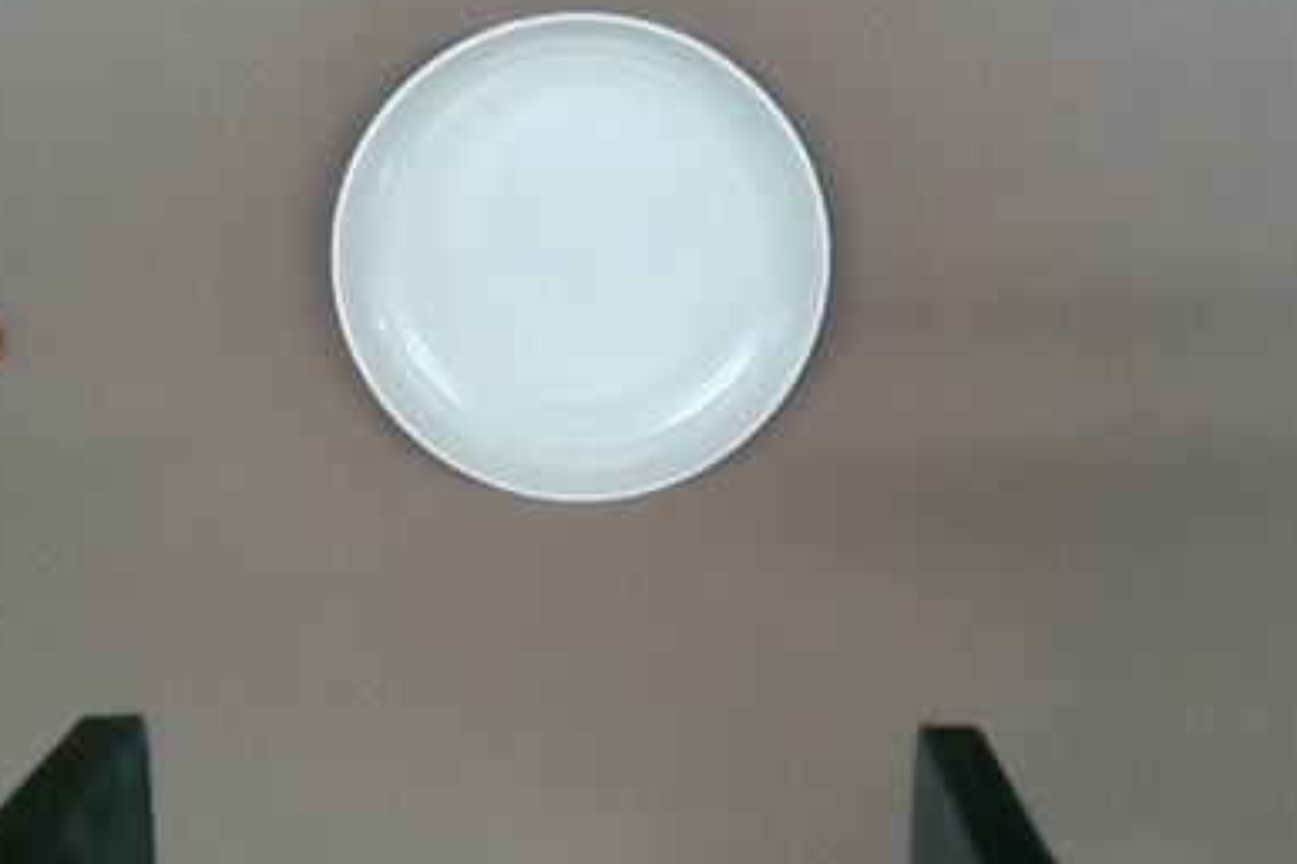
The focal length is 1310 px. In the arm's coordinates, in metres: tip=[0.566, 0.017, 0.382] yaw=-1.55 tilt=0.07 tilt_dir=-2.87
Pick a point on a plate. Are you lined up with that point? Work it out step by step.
Plate: pixel (579, 240)
Spot straight below the gripper: (579, 260)
Error right in the picture ≈ 0.000 m
Error up in the picture ≈ 0.008 m
Picture right, in the arm's axes = (cos(yaw), sin(yaw)) = (cos(-1.55), sin(-1.55)) = (0.021, -1.000)
Picture up, in the arm's axes = (-sin(yaw), cos(yaw)) = (1.000, 0.021)
Move = error right * picture right + error up * picture up = 0.000 * (0.021, -1.000) + 0.008 * (1.000, 0.021) = (0.008, 0.000) m
Target = tip + move = (0.566, 0.017) + (0.008, 0.000) = (0.574, 0.017) m
Length of the move = sqrt(0.008^2 + 0.000^2) = 0.008 m
Lined up (within 0.02 m)? 0.008 < 0.02, so yes
